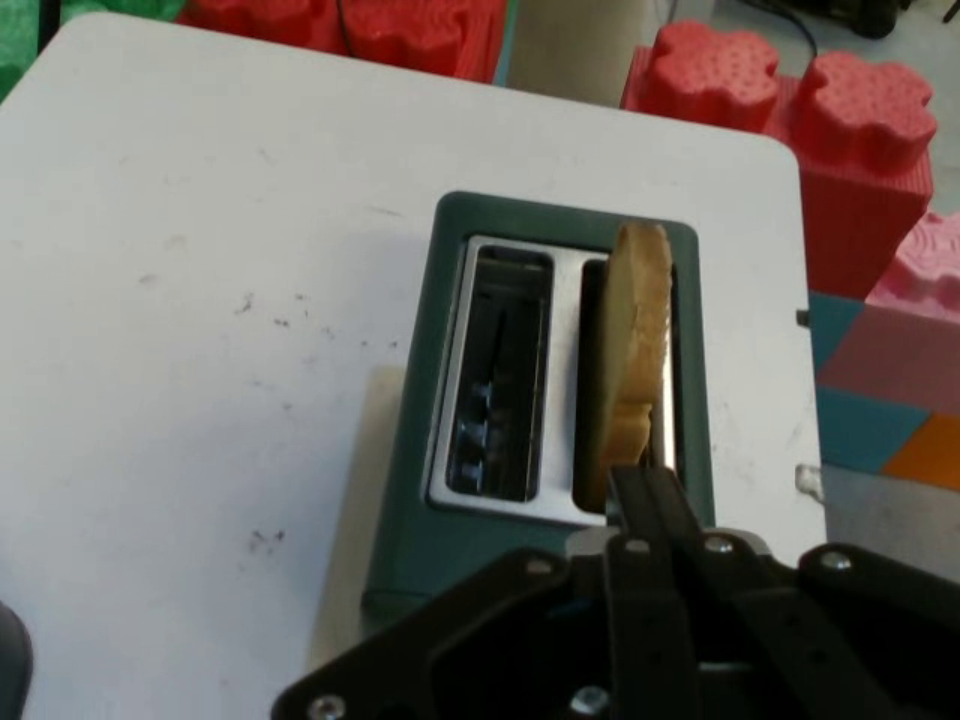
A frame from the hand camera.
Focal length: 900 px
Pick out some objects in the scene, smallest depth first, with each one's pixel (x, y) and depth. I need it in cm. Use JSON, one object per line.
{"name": "bread slice", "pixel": [626, 348], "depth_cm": 33.0}
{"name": "black plastic object", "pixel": [15, 647], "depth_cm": 42.8}
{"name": "red building block", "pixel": [858, 132], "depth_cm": 83.9}
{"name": "pink building block", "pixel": [849, 108], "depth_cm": 84.6}
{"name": "pink building block", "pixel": [699, 72], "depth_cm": 85.1}
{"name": "pink building block", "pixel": [923, 276], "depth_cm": 95.4}

